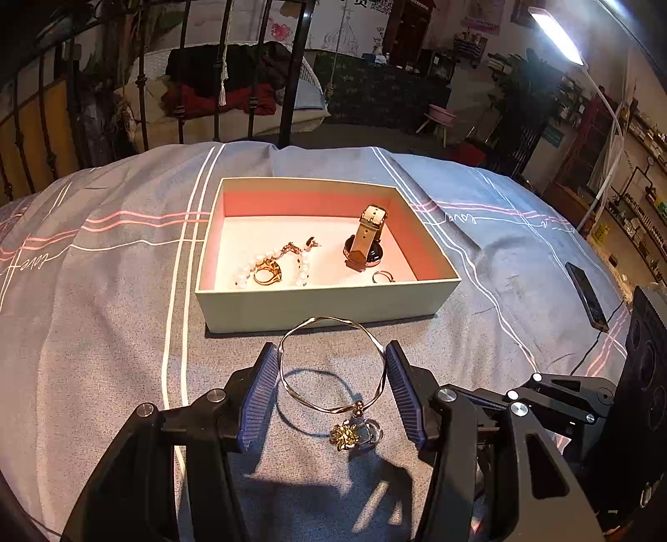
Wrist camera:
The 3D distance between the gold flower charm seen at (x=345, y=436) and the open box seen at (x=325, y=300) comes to 89 mm.
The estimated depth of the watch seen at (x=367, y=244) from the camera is 224 mm.
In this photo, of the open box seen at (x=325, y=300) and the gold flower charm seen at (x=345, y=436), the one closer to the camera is the gold flower charm.
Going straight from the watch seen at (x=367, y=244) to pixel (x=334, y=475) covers 182 mm.
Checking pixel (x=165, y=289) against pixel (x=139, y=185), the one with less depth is pixel (x=165, y=289).
